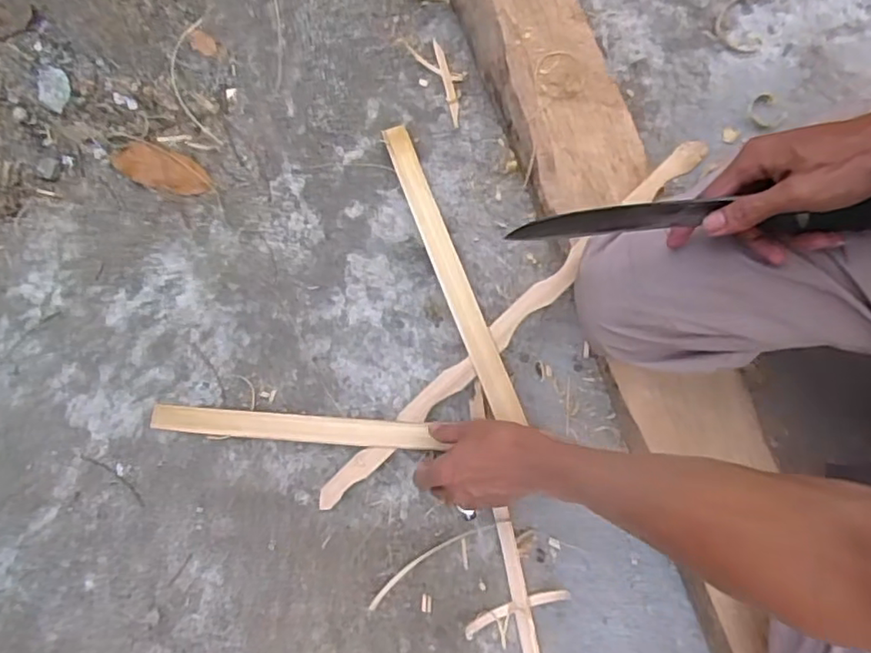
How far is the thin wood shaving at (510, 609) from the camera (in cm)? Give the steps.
Opposite edges: (464, 632), (567, 590)
True span: about 11.2 cm
Span in the image = sqrt((567 - 464)^2 + (632 - 590)^2) = 111 px
Focal length: about 610 px
Distance = focal length * true span / span in the image = 610 * 11.2 / 111 = 61.5 cm
